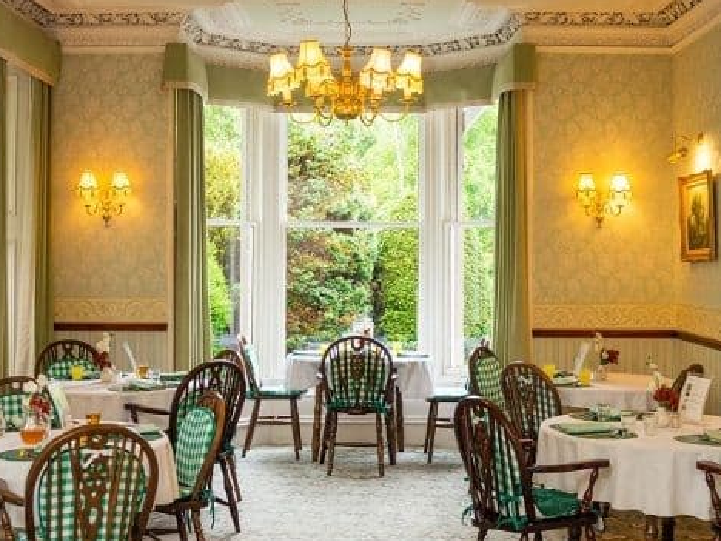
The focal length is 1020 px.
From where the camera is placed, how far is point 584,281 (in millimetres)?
8657

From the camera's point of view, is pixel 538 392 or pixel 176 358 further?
pixel 176 358

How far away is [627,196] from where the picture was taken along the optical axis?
8.53 m

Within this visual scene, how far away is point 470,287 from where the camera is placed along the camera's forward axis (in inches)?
391

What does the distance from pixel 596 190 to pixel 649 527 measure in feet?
13.5

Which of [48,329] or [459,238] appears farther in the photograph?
[459,238]

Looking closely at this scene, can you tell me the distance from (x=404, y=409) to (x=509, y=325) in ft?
5.11

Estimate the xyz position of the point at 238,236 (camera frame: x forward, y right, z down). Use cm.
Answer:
(993, -119, -33)

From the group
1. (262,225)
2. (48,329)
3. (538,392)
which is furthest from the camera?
(262,225)

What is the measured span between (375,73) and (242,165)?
3.38m

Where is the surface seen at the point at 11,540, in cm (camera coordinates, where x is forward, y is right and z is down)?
(428, -148, 114)

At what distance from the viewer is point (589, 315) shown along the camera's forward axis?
8.65 m

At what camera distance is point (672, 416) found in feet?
17.7

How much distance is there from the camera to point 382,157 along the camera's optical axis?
1015cm

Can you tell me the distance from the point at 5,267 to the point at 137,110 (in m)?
2.09

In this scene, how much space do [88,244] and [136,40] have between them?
178cm

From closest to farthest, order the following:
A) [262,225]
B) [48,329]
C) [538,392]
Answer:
1. [538,392]
2. [48,329]
3. [262,225]

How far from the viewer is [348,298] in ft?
33.3

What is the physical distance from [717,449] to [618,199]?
12.6 feet

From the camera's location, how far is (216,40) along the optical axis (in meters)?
9.47

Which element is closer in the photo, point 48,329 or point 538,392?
point 538,392

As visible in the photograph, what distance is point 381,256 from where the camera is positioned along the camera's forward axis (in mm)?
10139

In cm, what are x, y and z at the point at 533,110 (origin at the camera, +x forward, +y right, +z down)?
(865, 146, -135)
